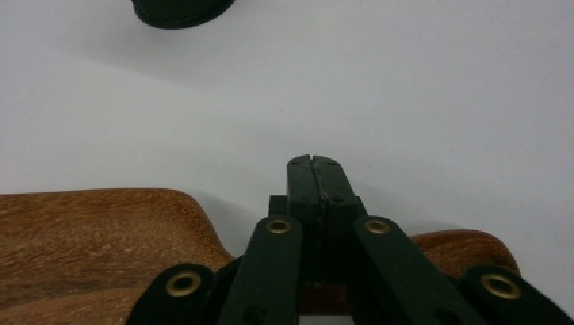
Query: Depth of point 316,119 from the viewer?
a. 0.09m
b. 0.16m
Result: b.
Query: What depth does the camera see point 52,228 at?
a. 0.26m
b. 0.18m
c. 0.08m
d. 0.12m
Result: d.
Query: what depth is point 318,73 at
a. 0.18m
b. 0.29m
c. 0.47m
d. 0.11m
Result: a.
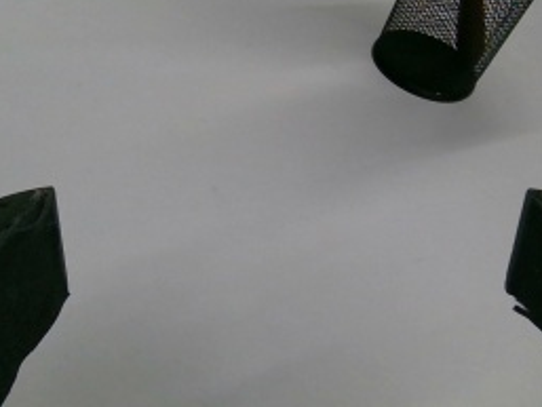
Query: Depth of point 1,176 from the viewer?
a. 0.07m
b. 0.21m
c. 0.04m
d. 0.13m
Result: b.
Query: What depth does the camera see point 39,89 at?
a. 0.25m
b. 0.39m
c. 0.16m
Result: a.
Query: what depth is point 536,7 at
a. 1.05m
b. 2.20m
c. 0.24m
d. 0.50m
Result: d.
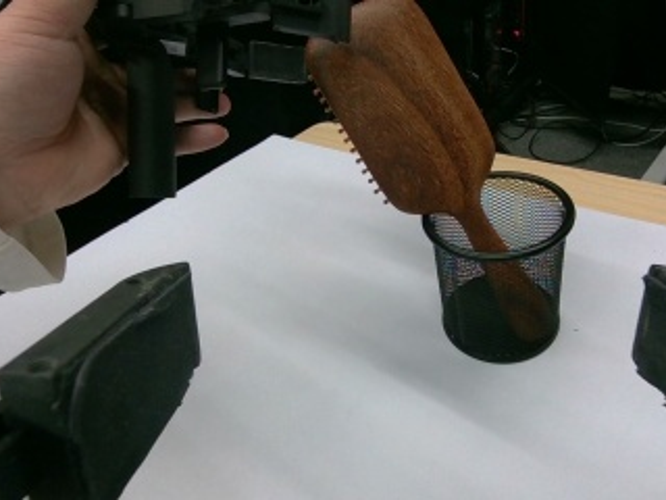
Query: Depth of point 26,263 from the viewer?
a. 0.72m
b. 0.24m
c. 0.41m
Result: b.
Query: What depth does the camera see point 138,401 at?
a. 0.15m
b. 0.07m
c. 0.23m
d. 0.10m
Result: b.
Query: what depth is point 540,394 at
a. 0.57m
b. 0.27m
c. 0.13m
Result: b.
